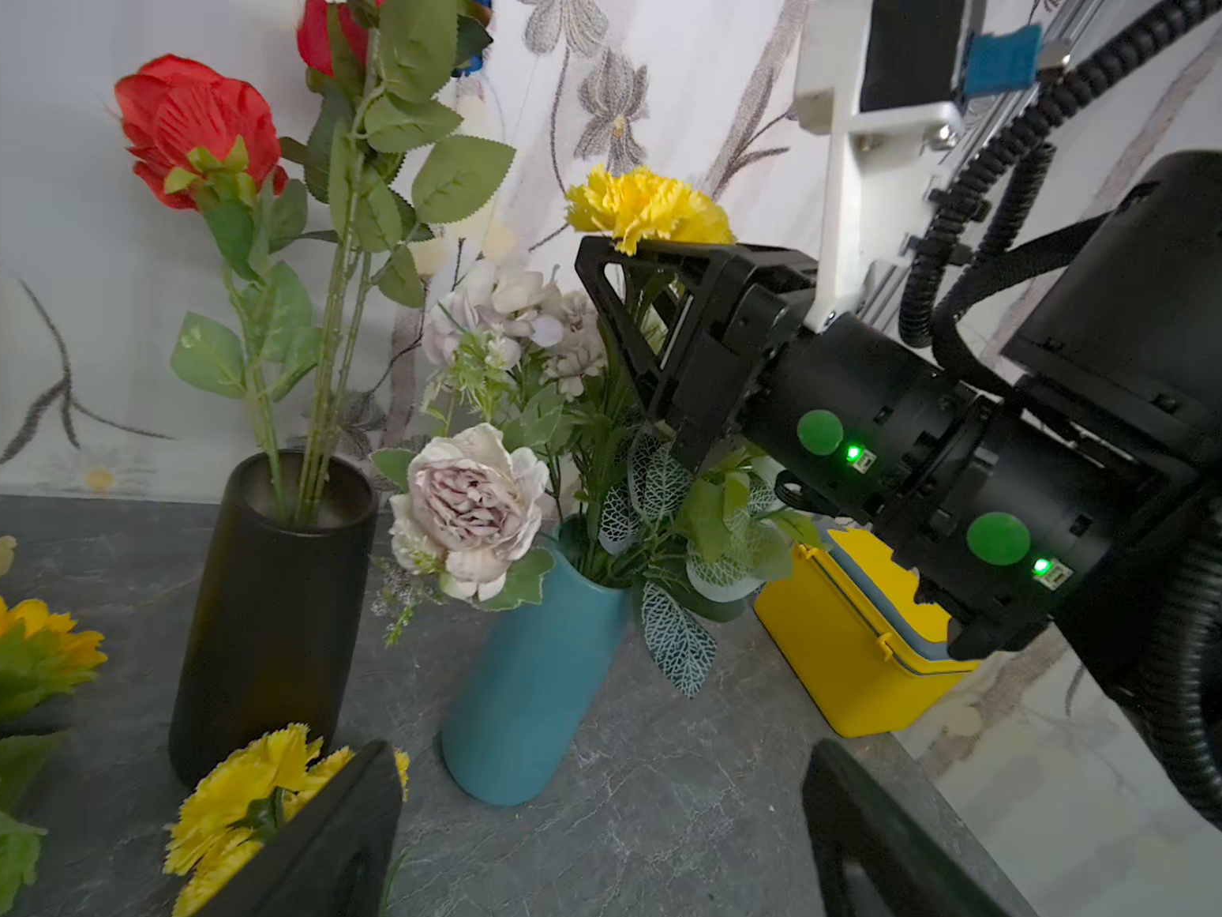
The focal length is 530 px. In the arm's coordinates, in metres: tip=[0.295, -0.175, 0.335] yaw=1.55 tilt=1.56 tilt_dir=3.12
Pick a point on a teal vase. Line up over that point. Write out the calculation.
Teal vase: pixel (553, 643)
Spot straight below the gripper: below the picture
Gap right in the picture ≈ 0.043 m
Gap up in the picture ≈ 0.186 m
Picture right, in the arm's axes = (cos(yaw), sin(yaw)) = (cos(1.55), sin(1.55)) = (0.021, 1.000)
Picture up, in the arm's axes = (-sin(yaw), cos(yaw)) = (-1.000, 0.021)
Move = gap right × picture right + gap up × picture up = 0.043 × (0.021, 1.000) + 0.186 × (-1.000, 0.021) = (-0.185, 0.047) m
New position = tip + move = (0.295, -0.175) + (-0.185, 0.047) = (0.110, -0.128) m
Length of the move = √((-0.185)² + 0.047²) = 0.191 m
Lined up before moving (within 0.02 m)? 0.191 ≥ 0.02, so no
